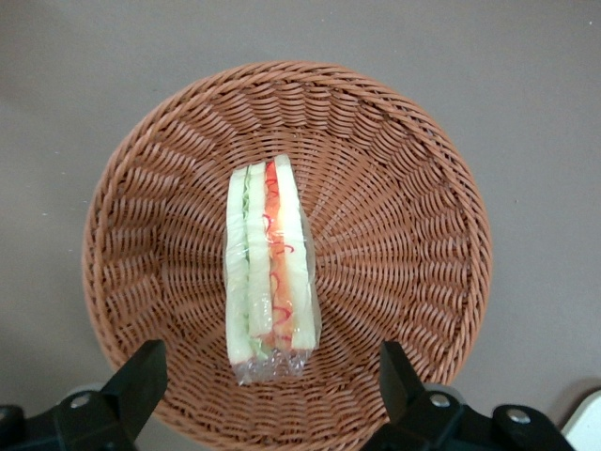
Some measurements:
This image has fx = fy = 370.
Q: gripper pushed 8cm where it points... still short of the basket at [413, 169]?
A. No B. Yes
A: B.
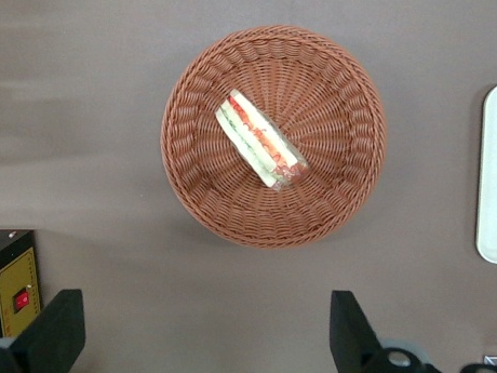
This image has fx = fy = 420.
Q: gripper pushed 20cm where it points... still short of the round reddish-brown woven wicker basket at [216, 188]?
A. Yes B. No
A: A.
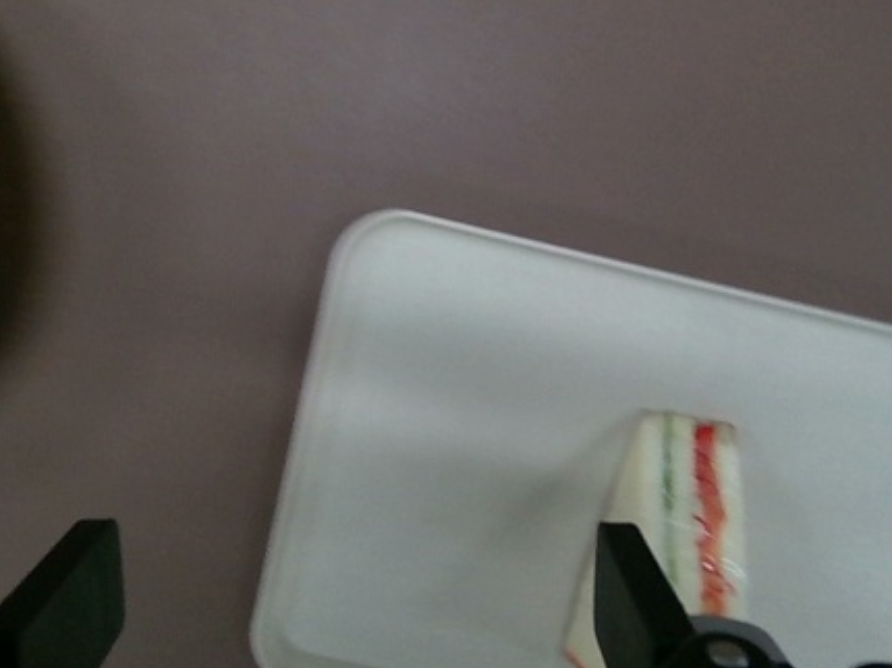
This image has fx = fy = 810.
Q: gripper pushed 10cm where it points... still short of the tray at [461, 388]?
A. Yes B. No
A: A.
